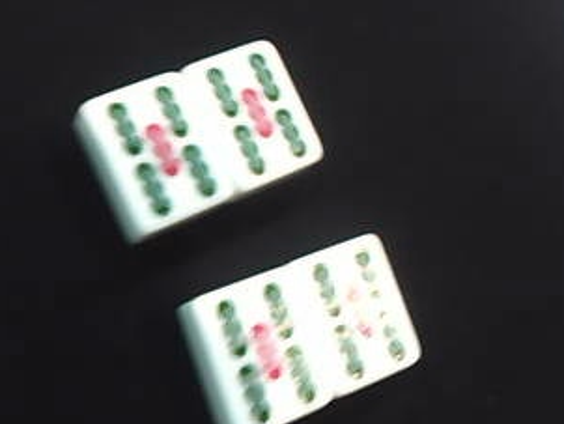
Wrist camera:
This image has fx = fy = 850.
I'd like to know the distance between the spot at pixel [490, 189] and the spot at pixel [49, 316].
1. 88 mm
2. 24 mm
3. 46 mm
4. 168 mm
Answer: 4.
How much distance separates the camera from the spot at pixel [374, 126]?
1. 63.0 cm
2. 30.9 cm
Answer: 2.
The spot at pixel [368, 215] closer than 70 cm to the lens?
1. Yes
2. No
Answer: 1.
